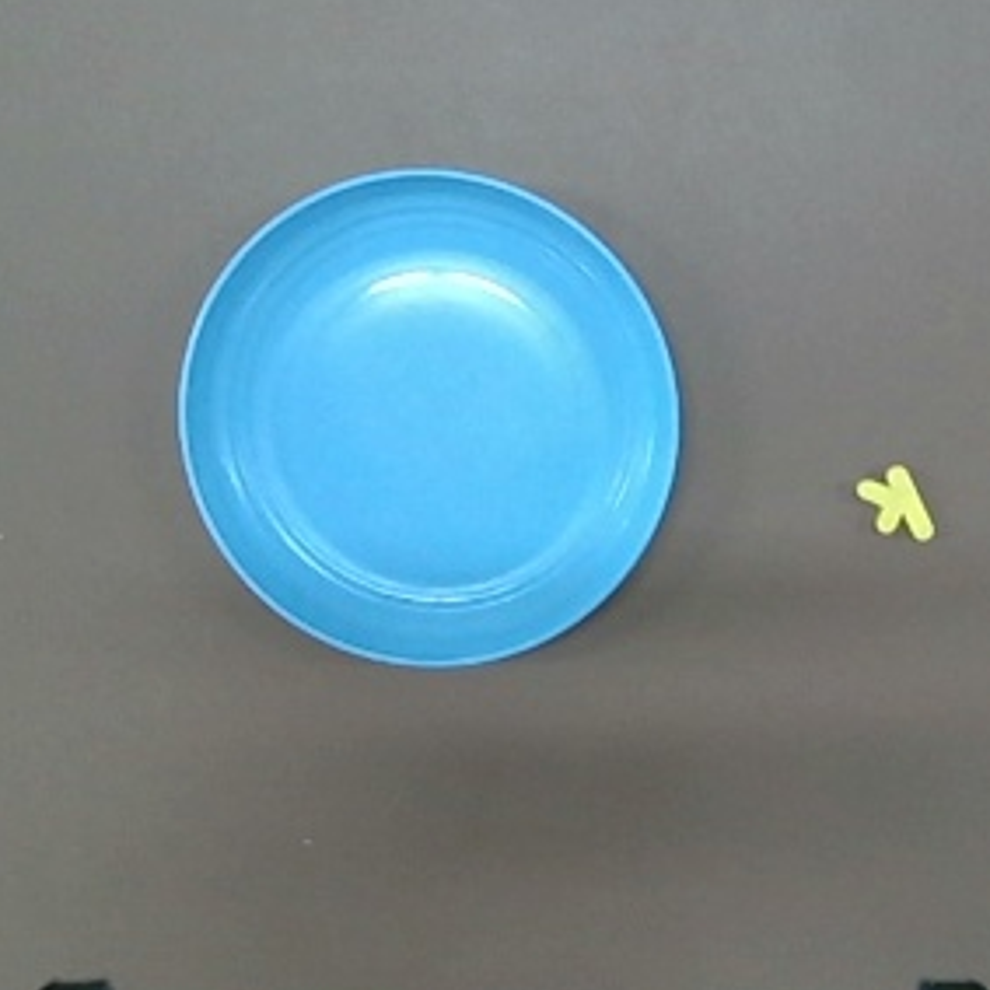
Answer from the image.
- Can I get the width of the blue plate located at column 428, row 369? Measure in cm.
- Roughly 19.6 centimetres
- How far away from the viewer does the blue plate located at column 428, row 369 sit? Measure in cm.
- Roughly 54.9 centimetres
